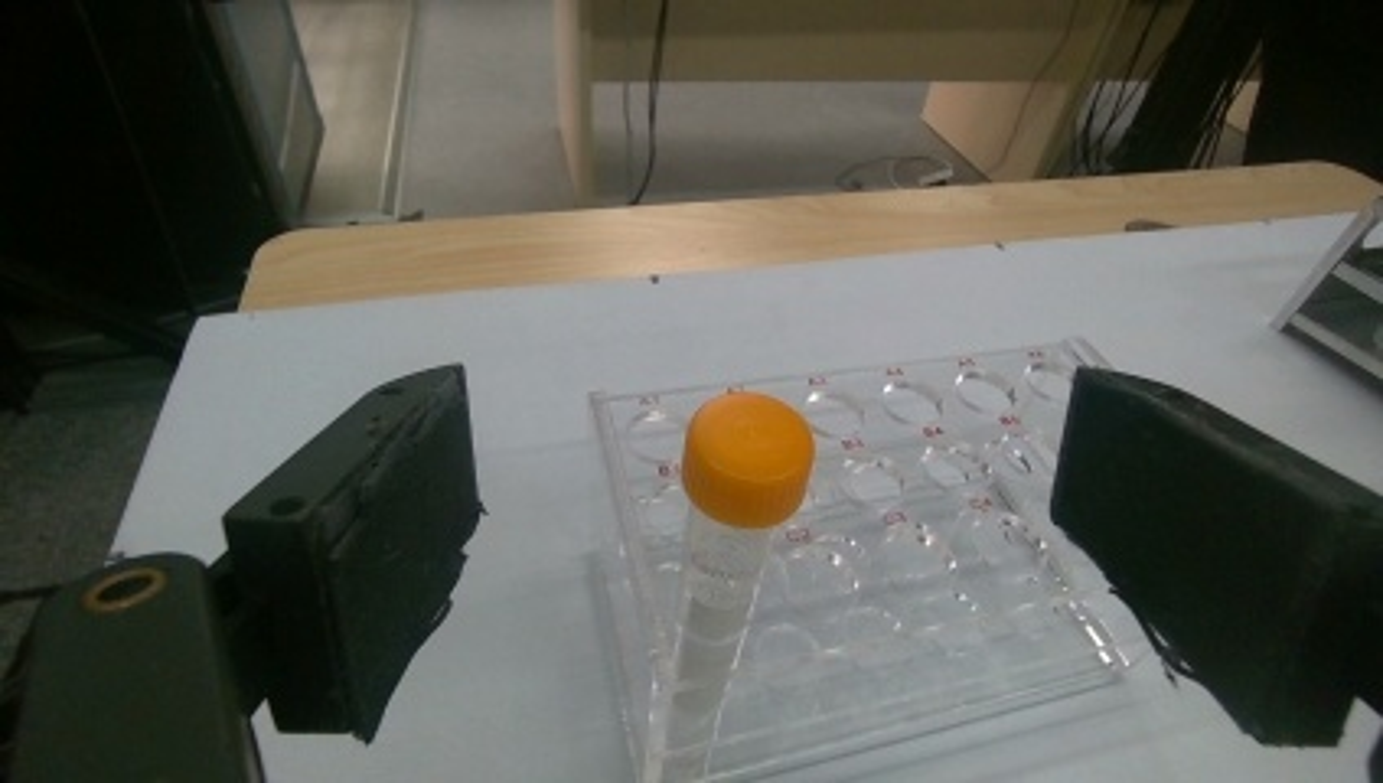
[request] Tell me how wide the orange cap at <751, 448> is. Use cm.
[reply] roughly 2.0 cm
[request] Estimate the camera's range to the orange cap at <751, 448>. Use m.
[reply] It's about 0.111 m away.
